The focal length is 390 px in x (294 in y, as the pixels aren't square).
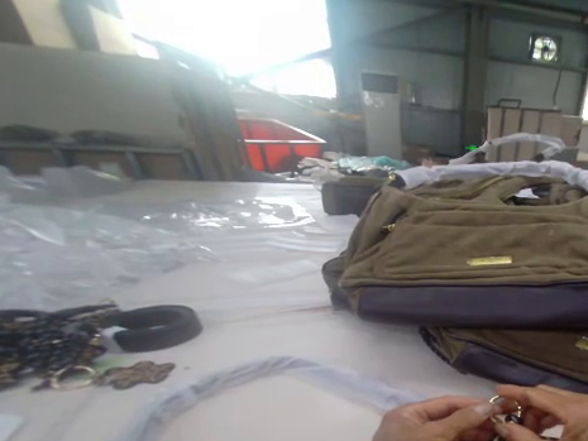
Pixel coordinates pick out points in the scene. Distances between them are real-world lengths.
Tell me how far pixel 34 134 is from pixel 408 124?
5311mm

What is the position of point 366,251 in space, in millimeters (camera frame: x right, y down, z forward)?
(70, 40, 475)

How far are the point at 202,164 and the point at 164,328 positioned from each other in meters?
2.163

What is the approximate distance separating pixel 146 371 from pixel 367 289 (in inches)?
10.98

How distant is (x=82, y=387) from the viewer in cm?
51.6

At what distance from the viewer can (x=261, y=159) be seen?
5694 millimetres

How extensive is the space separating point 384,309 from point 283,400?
0.152 meters

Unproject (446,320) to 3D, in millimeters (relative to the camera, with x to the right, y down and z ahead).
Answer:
(126, 118, 354)

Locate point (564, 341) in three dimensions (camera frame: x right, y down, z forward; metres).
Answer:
(0.237, 0.143, 0.306)

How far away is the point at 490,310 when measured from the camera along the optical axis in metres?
0.330

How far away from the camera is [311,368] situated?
43.7cm

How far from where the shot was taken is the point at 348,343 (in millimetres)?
515

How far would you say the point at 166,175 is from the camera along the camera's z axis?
2536 mm

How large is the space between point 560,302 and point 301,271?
0.542m

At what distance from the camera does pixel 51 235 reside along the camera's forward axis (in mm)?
969

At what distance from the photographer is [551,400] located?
8.14 inches

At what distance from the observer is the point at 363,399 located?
36.3 centimetres
